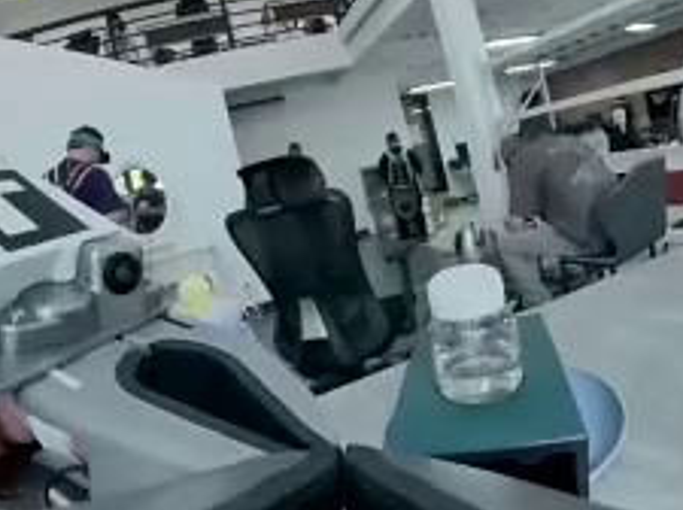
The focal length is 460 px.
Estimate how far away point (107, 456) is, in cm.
11.8
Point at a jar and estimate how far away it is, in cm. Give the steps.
Position in the image: (478, 335)
Opposite edges: (433, 337), (517, 327)
Size in the image = sqrt((517 - 433)**2 + (337 - 327)**2) = 85 px
Physical size ~ 7.4 cm
Distance from the camera = focal length * physical size / size in the image = 460 * 7.4 / 85 = 40.0 cm
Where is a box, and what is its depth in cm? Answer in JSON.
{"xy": [487, 426], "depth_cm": 33.7}
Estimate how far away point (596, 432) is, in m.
0.39
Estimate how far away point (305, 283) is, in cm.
168.8
